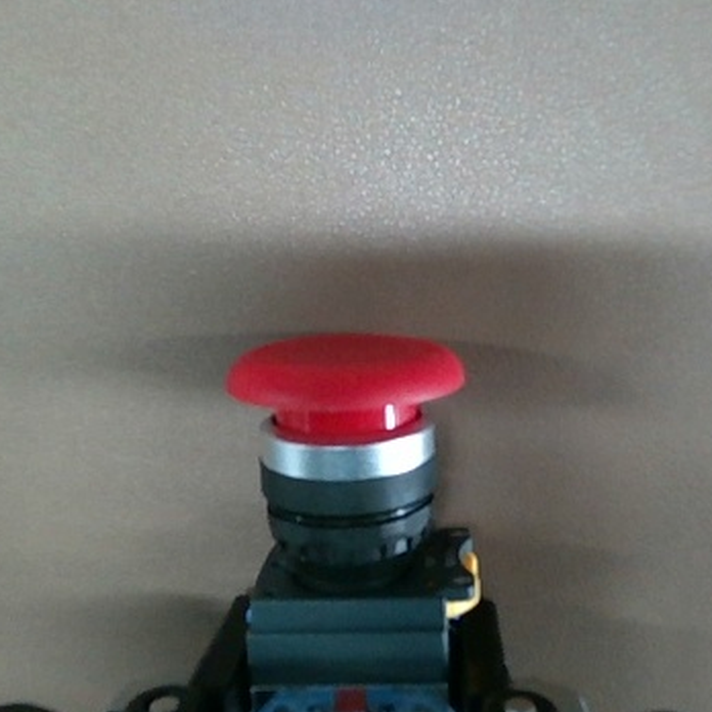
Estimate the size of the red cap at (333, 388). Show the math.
True span ~ 3.7 cm
Edges: (228, 388), (455, 388)
Apparent span = 455 - 228 = 227 px
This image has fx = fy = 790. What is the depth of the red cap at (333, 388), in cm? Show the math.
Depth = focal length * true span / apparent span = 790 * 3.7 / 227 = 12.9 cm
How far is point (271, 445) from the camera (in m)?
0.128
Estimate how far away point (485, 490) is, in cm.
15.3
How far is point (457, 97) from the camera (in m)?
0.142
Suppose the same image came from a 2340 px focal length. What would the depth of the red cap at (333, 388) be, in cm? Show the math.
Depth = focal length * true span / apparent span = 2340 * 3.7 / 227 = 38.1 cm
